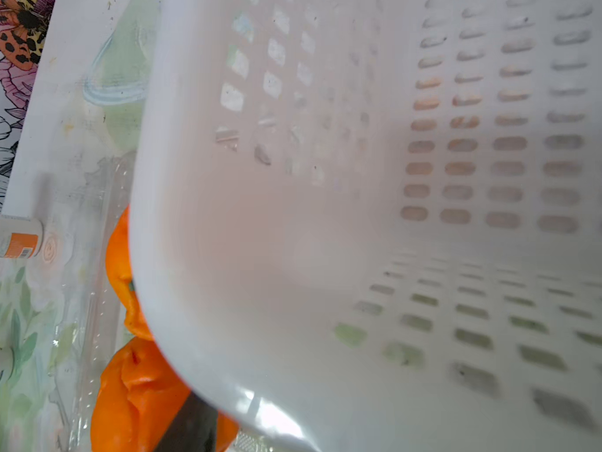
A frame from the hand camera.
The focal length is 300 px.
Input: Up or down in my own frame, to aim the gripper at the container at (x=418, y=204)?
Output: up
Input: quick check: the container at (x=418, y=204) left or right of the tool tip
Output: right
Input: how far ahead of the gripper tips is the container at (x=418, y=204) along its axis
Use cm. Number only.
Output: 5.6
